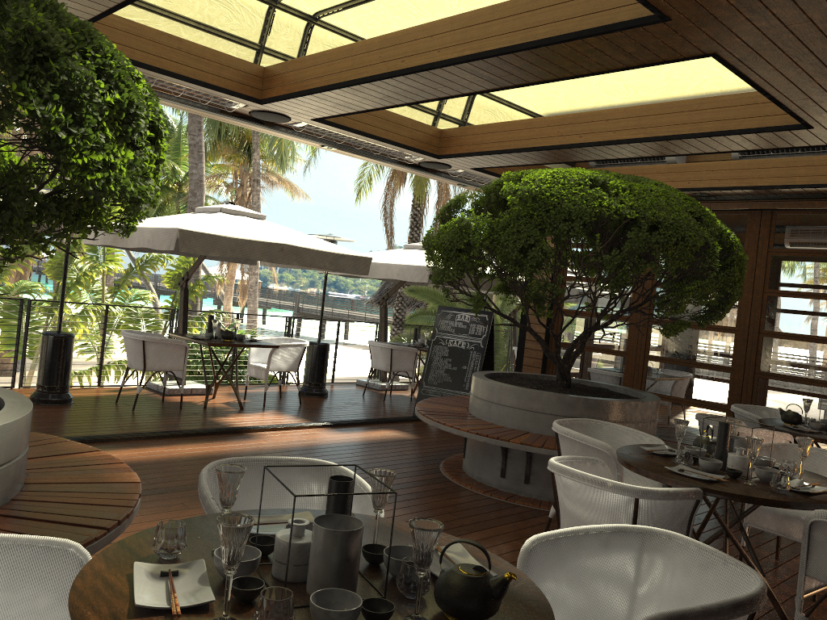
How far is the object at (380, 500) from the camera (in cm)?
206.6
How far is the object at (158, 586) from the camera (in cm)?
164.9
